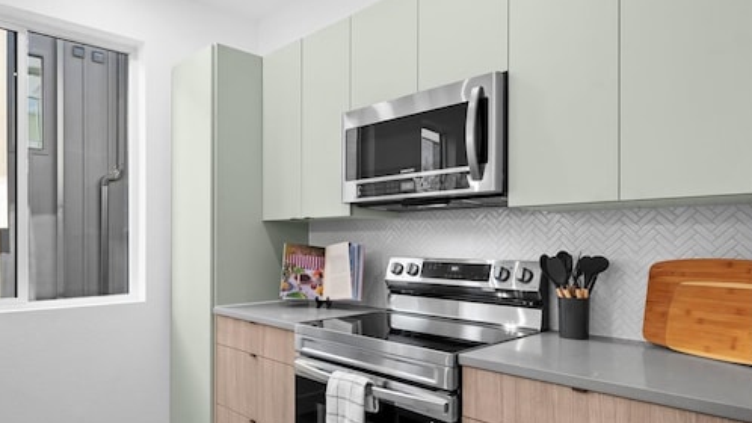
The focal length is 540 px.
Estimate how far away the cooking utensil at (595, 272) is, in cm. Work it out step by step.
Edges: (605, 257), (583, 287)
Actual size ≈ 12.7 cm
Apparent size = √((605 − 583)² + (287 − 257)²) = 37 px
Depth = focal length × actual size ÷ apparent size = 540 × 12.7 ÷ 37 = 185.4 cm
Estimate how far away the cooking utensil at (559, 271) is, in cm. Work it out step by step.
Edges: (558, 255), (558, 287)
Actual size ≈ 11.5 cm
Apparent size = 287 − 255 = 32 px
Depth = focal length × actual size ÷ apparent size = 540 × 11.5 ÷ 32 = 194.1 cm
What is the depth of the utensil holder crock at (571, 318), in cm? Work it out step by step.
Edges: (573, 297), (573, 339)
Actual size ≈ 14.5 cm
Apparent size = 339 − 297 = 42 px
Depth = focal length × actual size ÷ apparent size = 540 × 14.5 ÷ 42 = 186.4 cm
